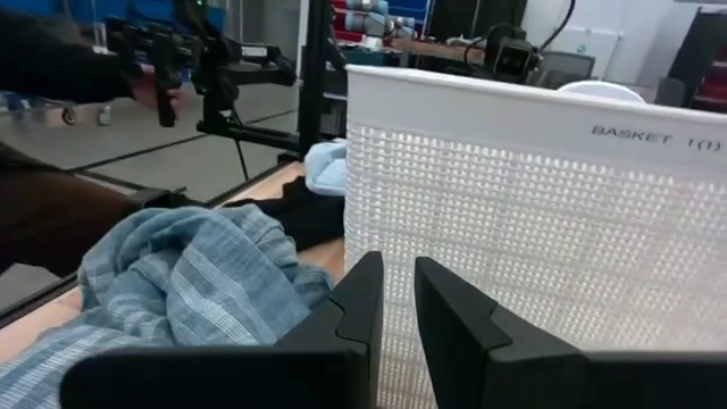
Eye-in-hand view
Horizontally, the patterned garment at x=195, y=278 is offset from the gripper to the left.
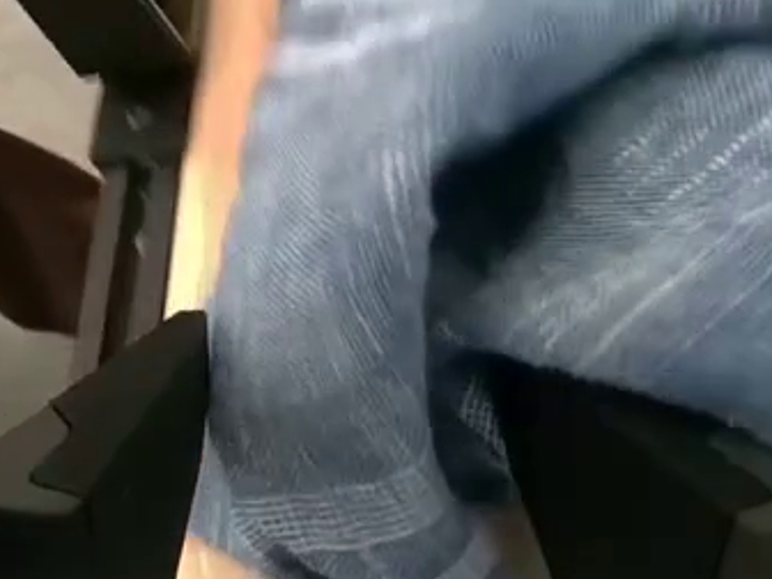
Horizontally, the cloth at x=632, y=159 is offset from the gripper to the right.
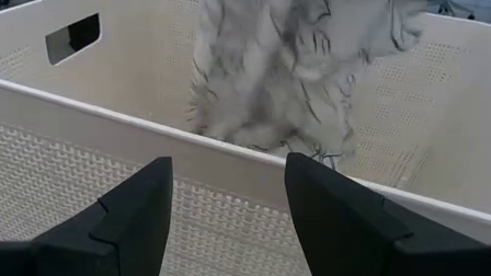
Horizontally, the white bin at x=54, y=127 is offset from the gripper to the left.
